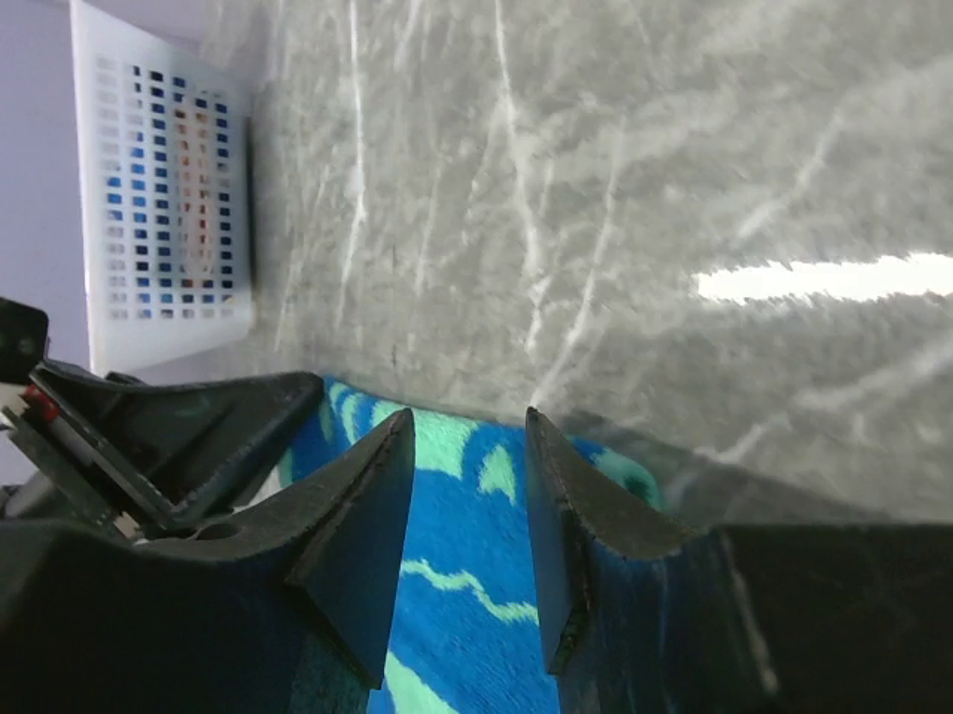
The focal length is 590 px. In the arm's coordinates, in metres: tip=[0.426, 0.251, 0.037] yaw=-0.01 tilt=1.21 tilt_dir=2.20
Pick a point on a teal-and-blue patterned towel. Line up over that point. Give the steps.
Teal-and-blue patterned towel: at (465, 653)
Going straight down, the gripper lands at: (536, 420)
Gap right in the image ≈ -0.033 m
Gap up in the image ≈ -0.080 m
Image right, in the arm's axes = (cos(yaw), sin(yaw)) = (cos(-0.01), sin(-0.01)) = (1.000, -0.010)
Image up, in the arm's axes = (-sin(yaw), cos(yaw)) = (0.010, 1.000)
Move = gap right × image right + gap up × image up = -0.033 × (1.000, -0.010) + (-0.080) × (0.010, 1.000) = (-0.034, -0.080) m
Target = tip + move = (0.426, 0.251) + (-0.034, -0.080) = (0.392, 0.171) m
Distance to move = √((-0.034)² + (-0.080)²) = 0.087 m
Lined up before moving (within 0.02 m)? 0.087 ≥ 0.02, so no
